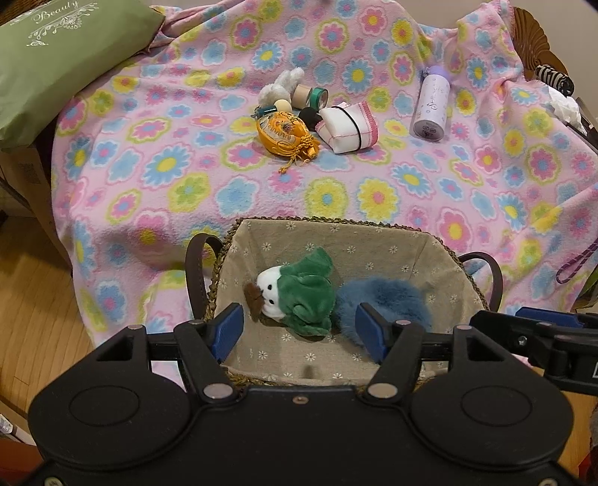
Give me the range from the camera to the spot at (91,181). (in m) approximately 0.295 m
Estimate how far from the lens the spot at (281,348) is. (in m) approximately 0.262 m
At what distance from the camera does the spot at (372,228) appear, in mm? approximately 297 mm
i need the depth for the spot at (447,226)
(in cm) approximately 32.5 cm
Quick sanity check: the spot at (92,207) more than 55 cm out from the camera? no
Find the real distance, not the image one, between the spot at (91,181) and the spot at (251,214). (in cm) approximately 24.2 cm
